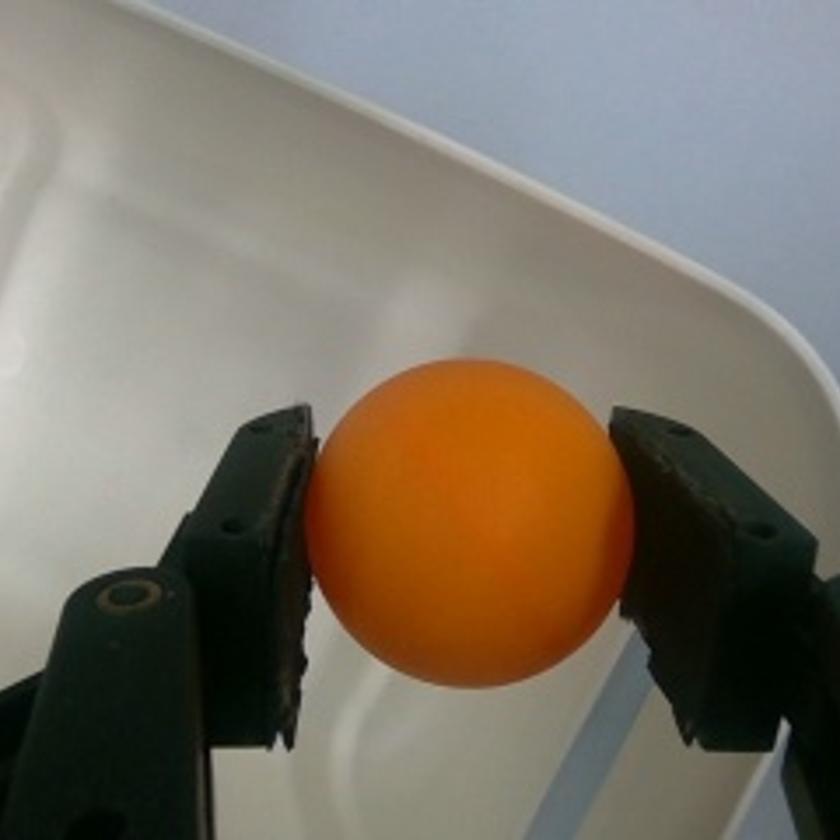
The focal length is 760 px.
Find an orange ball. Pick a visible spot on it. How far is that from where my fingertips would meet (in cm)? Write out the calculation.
Where the fingertips would meet: pixel (464, 463), depth ≈ 11.2 cm
Orange ball: pixel (470, 498), depth ≈ 8.4 cm
Ahead = object depth − fingertip depth = 8.4 − 11.2 = -2.8 cm
Right of the fingertips ≈ -0.2 cm
Down from the fingertips ≈ 0.2 cm
Straight-line distance = √(ahead² + right² + down²) = √((-2.8)² + (-0.2)² + 0.2²) = 2.8 cm
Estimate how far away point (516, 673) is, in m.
0.088
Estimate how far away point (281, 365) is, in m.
0.253
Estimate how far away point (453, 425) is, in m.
0.089
